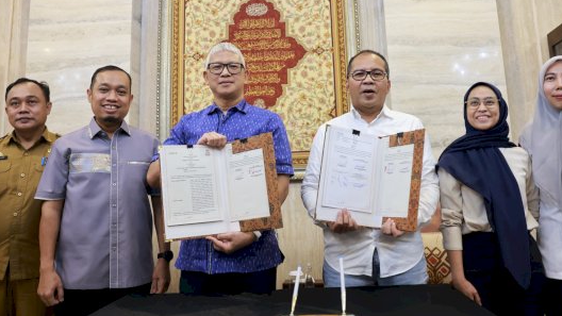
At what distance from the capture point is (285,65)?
10.5ft

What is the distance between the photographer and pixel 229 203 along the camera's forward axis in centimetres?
137

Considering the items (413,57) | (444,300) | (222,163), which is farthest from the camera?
(413,57)

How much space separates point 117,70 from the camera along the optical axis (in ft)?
6.11

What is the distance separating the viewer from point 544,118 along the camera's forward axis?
5.55ft

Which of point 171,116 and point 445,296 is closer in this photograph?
point 445,296

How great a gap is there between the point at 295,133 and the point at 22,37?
2405mm

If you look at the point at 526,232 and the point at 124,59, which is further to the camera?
the point at 124,59

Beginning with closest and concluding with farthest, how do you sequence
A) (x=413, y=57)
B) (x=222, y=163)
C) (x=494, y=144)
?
1. (x=222, y=163)
2. (x=494, y=144)
3. (x=413, y=57)

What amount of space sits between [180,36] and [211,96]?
22.2 inches

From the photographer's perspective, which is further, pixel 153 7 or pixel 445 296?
pixel 153 7

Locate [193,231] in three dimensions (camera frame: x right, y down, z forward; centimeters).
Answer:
(-29, 24, 134)

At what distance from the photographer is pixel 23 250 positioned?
187 centimetres

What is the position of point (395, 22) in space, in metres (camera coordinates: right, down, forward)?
(0.86, -1.01, 3.00)

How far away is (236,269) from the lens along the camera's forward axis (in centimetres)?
151

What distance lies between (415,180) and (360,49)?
1.98 m

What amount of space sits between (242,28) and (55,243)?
2.16m

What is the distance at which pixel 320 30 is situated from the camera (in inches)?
126

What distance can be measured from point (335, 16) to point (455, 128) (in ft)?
4.14

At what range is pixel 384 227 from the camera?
1.41 m

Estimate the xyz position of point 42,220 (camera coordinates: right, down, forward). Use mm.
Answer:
(-991, 261, 1743)

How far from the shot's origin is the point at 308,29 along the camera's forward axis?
10.5 ft

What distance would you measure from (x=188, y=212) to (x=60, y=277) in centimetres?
79
